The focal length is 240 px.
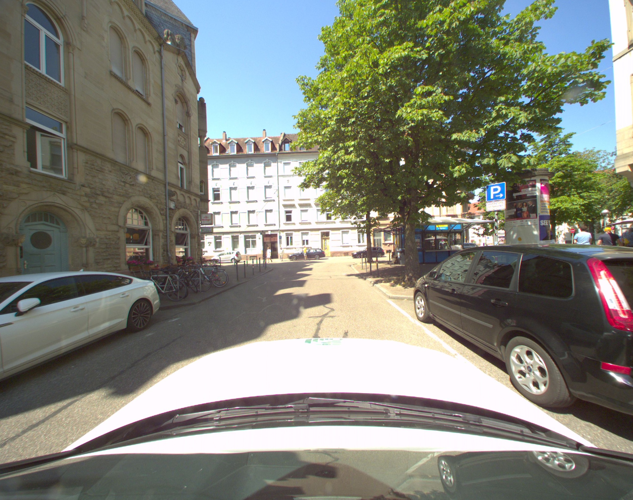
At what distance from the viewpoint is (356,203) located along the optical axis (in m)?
17.2

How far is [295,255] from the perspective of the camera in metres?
30.4

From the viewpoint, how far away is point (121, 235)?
1014cm

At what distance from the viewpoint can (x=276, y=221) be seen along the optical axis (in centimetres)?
3534

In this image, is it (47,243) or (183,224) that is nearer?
(47,243)

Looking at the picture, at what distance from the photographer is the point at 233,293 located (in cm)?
887

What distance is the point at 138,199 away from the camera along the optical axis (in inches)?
438

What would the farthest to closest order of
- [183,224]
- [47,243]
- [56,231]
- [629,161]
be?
[183,224] → [629,161] → [47,243] → [56,231]

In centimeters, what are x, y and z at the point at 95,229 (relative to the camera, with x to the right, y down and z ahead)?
(-857, -71, 899)

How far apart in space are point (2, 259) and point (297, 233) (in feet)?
96.9

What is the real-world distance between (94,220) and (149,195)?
3282mm

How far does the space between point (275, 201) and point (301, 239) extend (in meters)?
6.86

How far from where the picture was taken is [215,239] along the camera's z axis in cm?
3577

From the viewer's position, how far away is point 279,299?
7.38 meters

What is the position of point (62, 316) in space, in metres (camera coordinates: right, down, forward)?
(-3.83, 0.99, 3.52)

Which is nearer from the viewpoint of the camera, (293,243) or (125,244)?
(125,244)

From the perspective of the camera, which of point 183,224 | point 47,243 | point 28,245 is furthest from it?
point 183,224

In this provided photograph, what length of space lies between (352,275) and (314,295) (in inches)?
230

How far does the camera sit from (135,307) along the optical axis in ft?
16.4

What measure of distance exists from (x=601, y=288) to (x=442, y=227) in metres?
15.3

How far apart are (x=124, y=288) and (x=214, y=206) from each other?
3348cm

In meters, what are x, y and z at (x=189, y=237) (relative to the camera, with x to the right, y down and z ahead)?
(-8.76, -0.75, 15.78)
